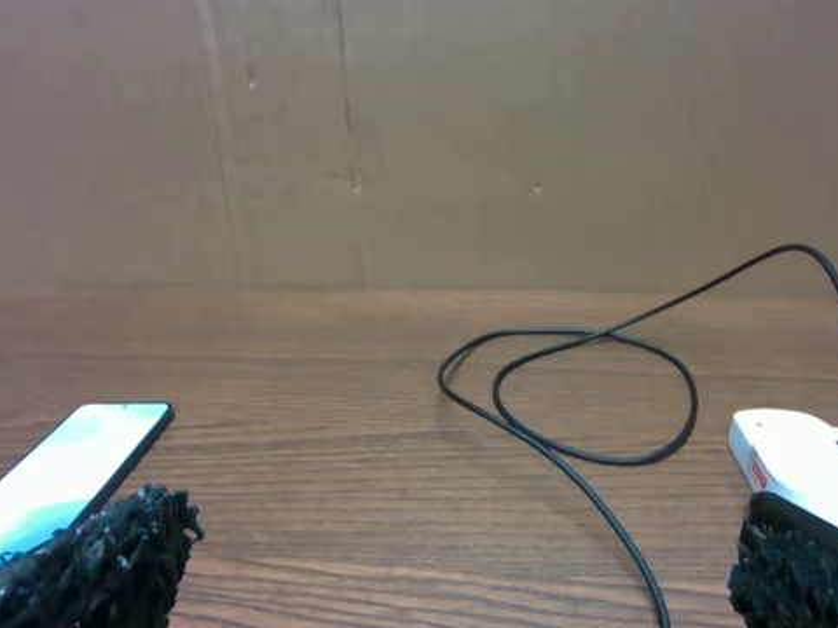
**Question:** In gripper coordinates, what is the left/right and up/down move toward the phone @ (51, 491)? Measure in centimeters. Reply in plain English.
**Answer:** The in-plane displacement from the gripper axis to the phone @ (51, 491) amounts to 26.1 cm left and 17.6 cm down.

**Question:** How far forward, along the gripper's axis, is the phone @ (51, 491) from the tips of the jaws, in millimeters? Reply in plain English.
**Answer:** The axial distance from the jaws to the phone @ (51, 491) is 198 mm.

